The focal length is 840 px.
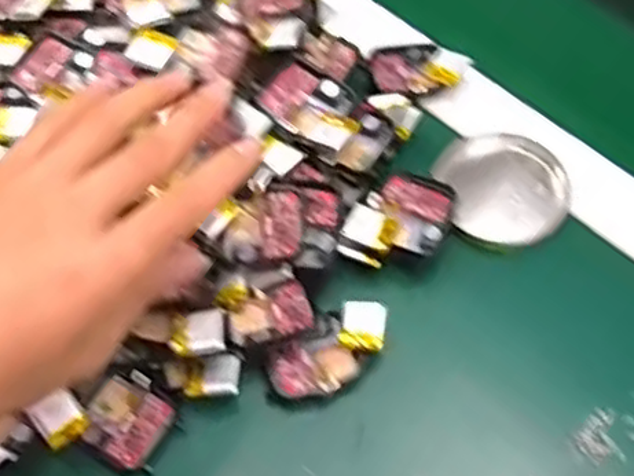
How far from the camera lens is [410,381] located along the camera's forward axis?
1.227 ft

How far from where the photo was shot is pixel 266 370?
1.220ft

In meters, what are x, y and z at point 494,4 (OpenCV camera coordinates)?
(0.119, -0.157, 0.558)

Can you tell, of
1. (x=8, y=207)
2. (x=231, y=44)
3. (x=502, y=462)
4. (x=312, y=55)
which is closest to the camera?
(x=8, y=207)

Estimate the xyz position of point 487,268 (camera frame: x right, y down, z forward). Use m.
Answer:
(0.081, 0.015, 0.394)

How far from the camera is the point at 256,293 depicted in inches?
15.19

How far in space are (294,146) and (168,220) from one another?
0.400 feet

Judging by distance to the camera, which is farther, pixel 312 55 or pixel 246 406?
pixel 312 55

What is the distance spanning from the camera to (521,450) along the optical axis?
35.5 cm

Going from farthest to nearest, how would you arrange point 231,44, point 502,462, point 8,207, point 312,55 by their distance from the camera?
point 312,55
point 231,44
point 502,462
point 8,207

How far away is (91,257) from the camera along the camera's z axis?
28.7 centimetres

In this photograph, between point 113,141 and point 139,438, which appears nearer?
point 113,141

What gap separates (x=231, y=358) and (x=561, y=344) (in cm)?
14.9

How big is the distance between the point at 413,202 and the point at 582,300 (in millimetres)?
91

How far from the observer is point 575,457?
0.352 metres

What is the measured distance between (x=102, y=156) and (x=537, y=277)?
205mm

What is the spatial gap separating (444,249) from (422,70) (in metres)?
0.114

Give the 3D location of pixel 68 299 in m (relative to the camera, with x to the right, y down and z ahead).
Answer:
(-0.084, 0.021, 0.286)

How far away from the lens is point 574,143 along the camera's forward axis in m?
0.444

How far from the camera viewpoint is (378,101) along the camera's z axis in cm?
42.1

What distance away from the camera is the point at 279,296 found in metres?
0.381

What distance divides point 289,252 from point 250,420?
0.075 metres
